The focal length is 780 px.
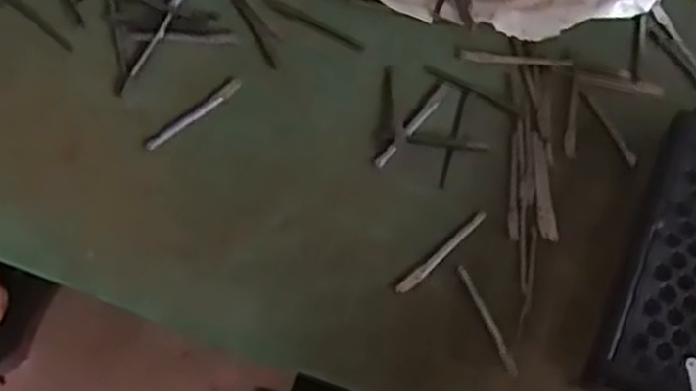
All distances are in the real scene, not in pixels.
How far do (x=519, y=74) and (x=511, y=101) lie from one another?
0.019 meters

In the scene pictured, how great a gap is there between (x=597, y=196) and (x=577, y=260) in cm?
4.1

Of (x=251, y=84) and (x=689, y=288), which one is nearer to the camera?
(x=689, y=288)

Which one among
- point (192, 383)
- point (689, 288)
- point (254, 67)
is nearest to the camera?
point (689, 288)

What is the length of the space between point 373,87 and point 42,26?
21.4 cm

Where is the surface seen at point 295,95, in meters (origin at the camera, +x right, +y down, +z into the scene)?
(-0.031, -0.061, 0.492)

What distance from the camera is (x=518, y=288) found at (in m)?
0.428

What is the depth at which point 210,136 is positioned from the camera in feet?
1.588

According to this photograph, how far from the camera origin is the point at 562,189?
0.445 m

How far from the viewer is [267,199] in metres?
0.468

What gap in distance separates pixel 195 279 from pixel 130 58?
15.1cm

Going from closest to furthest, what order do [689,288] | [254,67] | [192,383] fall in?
[689,288] < [254,67] < [192,383]

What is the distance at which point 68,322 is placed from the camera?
107.0 cm

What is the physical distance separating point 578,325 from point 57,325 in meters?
0.833

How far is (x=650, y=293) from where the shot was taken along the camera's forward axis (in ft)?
1.144

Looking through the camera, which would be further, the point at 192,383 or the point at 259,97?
the point at 192,383

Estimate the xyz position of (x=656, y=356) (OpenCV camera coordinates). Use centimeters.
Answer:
(14.1, 7.3, 33.9)

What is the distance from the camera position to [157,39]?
510 millimetres

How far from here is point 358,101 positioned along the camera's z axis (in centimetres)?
48.3

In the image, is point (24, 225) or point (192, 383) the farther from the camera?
point (192, 383)

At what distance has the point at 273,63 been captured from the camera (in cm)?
50.3

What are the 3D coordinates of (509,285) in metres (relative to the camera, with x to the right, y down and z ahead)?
(0.090, 0.051, 0.429)

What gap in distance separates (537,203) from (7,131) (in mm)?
322
